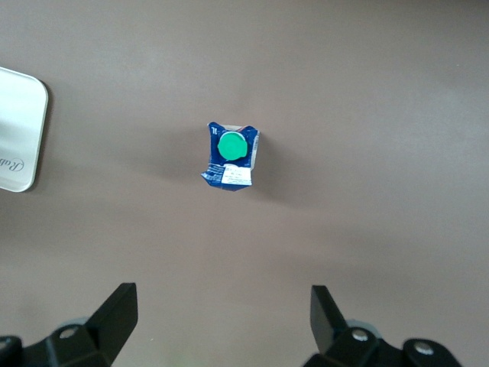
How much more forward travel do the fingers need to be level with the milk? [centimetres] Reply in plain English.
Measured along the approach axis, the fingertips are short of the milk by 19.8 cm.
